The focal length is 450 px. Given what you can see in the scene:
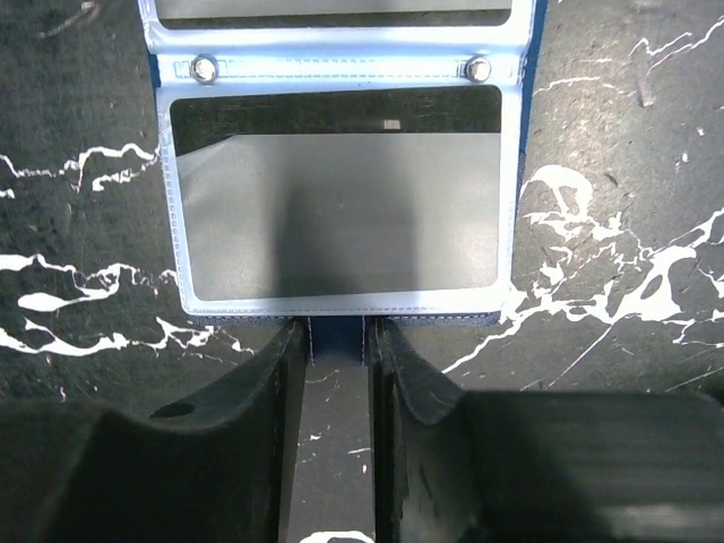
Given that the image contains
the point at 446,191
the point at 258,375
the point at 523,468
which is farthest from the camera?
the point at 446,191

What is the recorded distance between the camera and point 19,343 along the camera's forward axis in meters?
0.153

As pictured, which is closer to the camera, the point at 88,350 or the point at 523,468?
the point at 523,468

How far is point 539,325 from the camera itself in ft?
0.505

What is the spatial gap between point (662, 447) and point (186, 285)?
118 millimetres

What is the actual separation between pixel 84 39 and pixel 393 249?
9.9 cm

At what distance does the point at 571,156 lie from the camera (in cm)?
13.1

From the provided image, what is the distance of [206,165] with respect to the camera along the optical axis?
0.114m

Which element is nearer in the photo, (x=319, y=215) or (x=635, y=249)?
(x=319, y=215)

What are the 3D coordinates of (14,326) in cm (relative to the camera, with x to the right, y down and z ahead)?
(-11.9, 1.7, 15.1)

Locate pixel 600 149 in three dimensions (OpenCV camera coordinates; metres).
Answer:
(0.070, -0.037, 0.131)

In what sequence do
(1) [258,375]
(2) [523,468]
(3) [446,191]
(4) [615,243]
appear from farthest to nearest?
1. (4) [615,243]
2. (3) [446,191]
3. (1) [258,375]
4. (2) [523,468]

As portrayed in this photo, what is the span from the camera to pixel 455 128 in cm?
11.3

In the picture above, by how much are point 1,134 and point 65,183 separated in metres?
0.020

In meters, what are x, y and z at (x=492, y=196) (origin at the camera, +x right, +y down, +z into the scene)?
(0.034, -0.021, 0.118)

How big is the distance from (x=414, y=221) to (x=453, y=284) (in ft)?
0.070

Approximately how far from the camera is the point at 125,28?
0.380ft

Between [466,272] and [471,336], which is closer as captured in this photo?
[466,272]

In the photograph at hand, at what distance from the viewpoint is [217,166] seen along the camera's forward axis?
115 millimetres

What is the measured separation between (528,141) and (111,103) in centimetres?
11.9

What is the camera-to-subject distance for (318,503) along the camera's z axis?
0.612ft

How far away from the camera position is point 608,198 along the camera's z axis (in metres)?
0.137

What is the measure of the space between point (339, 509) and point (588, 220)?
150 millimetres
